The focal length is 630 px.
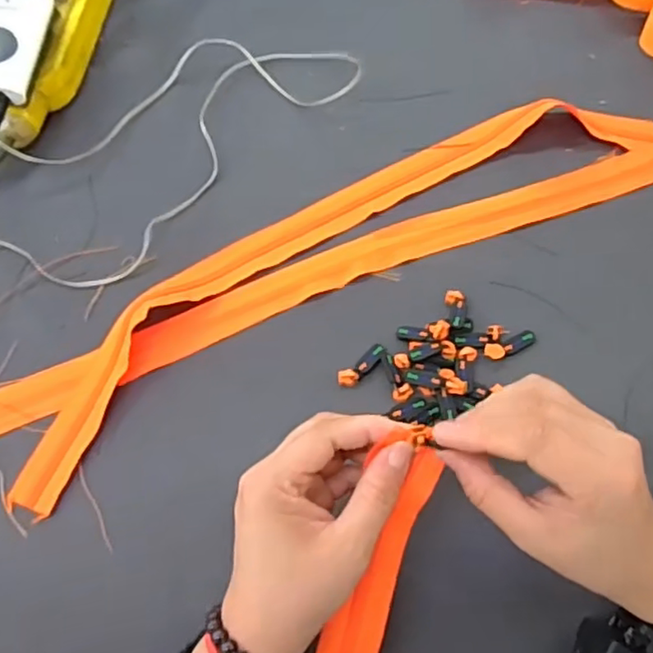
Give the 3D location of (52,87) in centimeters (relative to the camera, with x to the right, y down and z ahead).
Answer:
(-21.5, -19.0, 54.9)

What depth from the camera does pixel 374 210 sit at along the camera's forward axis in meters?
0.49

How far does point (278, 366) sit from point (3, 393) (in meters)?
0.19

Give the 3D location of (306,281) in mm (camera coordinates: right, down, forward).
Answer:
(-12, -33, 473)

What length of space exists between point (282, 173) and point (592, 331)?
10.80 inches

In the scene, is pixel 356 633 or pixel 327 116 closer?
pixel 356 633

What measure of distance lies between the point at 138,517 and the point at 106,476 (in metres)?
0.04

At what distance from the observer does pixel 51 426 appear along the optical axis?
0.45m

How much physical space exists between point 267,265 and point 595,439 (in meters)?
0.29

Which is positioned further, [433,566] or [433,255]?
[433,255]

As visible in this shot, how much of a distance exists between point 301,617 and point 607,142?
42.0cm

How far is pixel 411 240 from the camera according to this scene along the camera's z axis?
474 millimetres

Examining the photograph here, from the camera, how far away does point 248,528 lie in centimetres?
30.0

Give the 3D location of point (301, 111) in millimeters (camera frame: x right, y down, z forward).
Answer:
(-18, -176, 533)

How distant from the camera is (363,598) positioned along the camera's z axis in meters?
0.34

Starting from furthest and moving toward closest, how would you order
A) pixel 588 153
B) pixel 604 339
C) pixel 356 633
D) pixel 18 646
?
pixel 588 153
pixel 604 339
pixel 18 646
pixel 356 633

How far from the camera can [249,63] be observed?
555 mm

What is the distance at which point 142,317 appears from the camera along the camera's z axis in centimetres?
45.1

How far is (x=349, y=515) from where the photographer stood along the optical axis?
0.30m

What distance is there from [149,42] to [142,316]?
0.28m

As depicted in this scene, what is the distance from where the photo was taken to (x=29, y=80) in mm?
527

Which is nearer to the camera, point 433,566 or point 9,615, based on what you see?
point 433,566

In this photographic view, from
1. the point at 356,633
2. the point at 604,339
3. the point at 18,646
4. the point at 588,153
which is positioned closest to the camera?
the point at 356,633
